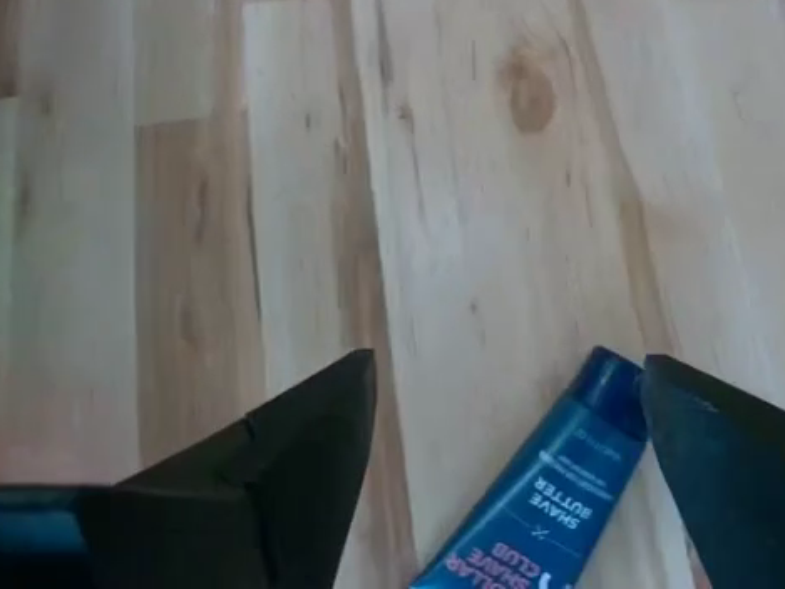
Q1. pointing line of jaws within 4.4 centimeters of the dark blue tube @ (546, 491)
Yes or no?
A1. No.

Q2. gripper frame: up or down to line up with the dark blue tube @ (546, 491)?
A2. Down.

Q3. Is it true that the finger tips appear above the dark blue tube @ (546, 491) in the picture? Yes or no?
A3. Yes.

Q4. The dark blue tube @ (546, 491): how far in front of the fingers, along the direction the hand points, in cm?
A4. About 3.6 centimeters.

